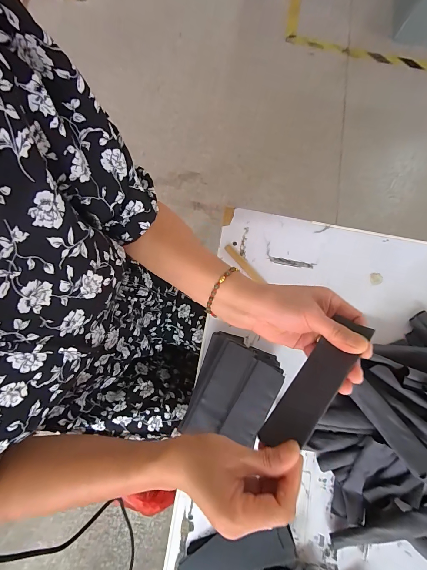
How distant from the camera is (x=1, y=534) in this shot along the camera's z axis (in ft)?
3.618

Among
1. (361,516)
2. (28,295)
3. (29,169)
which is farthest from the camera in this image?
(361,516)

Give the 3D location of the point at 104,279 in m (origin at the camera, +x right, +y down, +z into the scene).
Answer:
(-0.109, -0.005, 0.287)

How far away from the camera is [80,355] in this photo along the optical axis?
0.951ft

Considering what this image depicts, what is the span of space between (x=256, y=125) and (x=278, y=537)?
5.998 ft

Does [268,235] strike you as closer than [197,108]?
Yes

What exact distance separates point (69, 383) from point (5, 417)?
5.9 cm

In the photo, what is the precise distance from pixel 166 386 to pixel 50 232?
0.398 meters

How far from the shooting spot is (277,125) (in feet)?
5.317

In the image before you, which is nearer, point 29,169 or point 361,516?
point 29,169

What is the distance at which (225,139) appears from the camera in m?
1.638

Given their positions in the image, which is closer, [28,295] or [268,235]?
[28,295]

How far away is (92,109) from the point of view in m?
0.238

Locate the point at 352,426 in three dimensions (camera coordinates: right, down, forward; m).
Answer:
(0.214, 0.217, 0.440)

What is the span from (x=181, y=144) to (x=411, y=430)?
5.118 ft

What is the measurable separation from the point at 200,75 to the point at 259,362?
186.8 centimetres

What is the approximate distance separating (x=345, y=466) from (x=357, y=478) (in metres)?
0.021

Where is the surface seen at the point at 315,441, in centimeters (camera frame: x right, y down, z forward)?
(16.1, 24.7, 45.3)

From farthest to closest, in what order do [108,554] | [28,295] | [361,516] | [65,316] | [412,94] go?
1. [412,94]
2. [108,554]
3. [361,516]
4. [65,316]
5. [28,295]

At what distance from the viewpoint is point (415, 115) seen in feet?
5.167

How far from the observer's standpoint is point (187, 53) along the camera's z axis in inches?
66.72

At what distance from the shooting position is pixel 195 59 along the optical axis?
1.703 meters

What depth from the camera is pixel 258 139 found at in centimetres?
161.7
